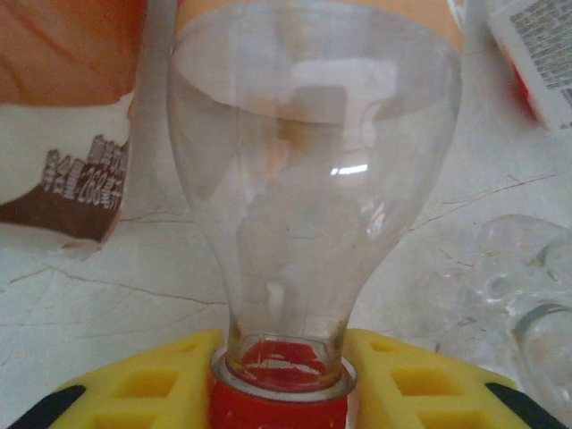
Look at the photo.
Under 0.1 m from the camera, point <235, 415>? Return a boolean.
True
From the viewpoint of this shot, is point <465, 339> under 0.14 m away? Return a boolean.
True
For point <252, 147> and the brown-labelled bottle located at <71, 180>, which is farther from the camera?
Point <252, 147>.
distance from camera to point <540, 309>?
0.085 m.
